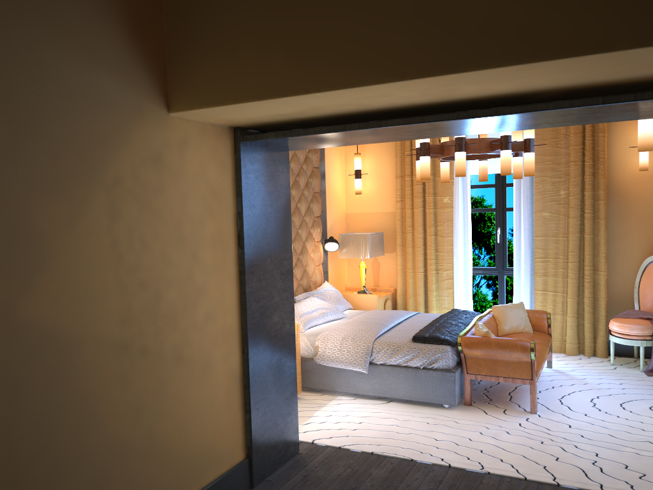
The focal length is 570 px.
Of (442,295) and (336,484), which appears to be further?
(442,295)

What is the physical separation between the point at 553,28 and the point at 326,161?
5196mm

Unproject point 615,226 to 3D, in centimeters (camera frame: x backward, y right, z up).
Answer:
(-628, 321, 34)

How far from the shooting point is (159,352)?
2793mm

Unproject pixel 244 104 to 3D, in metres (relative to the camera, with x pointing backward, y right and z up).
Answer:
(-2.67, -0.39, 0.72)

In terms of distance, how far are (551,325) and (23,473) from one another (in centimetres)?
576

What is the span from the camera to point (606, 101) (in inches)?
97.2

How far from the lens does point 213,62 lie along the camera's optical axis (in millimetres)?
2705

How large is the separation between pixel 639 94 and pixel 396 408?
3.20 metres

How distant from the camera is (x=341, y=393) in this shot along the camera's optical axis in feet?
17.2

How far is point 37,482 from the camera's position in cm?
220

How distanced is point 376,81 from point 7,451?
202 centimetres

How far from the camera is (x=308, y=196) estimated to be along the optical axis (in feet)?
21.5

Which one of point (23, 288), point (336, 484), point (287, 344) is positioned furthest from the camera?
point (287, 344)

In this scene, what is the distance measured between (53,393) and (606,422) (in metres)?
3.95

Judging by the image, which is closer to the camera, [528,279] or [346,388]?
[346,388]

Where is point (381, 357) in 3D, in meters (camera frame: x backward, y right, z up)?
(-4.98, 0.48, -0.89)

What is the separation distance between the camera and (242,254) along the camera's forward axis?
3382mm

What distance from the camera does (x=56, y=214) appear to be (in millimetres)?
2269

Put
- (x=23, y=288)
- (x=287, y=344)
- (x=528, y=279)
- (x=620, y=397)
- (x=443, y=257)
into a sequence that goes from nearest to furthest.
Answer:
(x=23, y=288)
(x=287, y=344)
(x=620, y=397)
(x=528, y=279)
(x=443, y=257)

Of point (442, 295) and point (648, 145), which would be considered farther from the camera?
point (442, 295)

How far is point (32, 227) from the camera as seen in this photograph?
7.13 ft

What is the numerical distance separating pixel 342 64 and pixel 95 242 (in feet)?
4.30
